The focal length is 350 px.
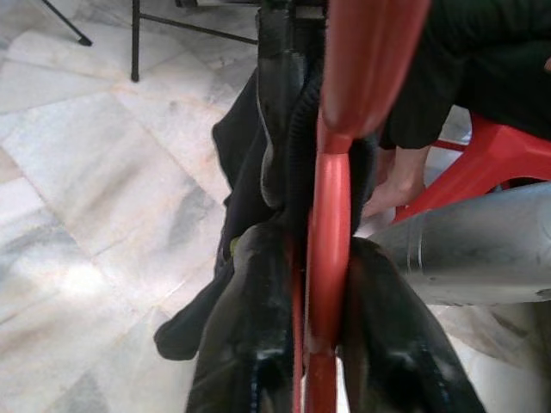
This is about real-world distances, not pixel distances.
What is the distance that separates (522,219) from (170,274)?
74.3 centimetres

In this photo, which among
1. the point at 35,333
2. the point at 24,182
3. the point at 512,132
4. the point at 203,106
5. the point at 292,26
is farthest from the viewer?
the point at 203,106

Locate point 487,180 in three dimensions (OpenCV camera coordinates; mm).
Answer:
(397, -50, 653)

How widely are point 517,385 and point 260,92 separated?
1.102m

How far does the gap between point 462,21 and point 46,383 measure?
984mm

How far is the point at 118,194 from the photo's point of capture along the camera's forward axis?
91.3 cm

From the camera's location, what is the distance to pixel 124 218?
884mm

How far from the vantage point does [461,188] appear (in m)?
0.689

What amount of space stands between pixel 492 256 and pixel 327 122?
252 mm

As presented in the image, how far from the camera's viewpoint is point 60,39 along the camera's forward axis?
1.137 metres

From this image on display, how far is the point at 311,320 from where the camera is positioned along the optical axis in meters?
0.076

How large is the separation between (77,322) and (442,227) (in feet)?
2.551

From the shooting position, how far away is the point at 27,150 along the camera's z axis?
938 mm

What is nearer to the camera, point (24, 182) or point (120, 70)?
point (24, 182)

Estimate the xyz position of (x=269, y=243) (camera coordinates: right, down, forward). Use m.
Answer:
(-0.002, 0.008, 0.078)

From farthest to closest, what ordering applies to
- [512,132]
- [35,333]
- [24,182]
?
[24,182] → [35,333] → [512,132]

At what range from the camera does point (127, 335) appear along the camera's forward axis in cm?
76.4

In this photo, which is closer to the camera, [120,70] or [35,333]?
[35,333]

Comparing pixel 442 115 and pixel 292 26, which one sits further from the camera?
pixel 442 115

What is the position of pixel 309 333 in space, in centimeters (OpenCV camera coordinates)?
(0.7, 2.8, 7.8)

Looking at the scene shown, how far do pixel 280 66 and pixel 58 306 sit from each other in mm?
851

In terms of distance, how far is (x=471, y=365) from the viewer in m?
0.897

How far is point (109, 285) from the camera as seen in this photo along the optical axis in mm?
807
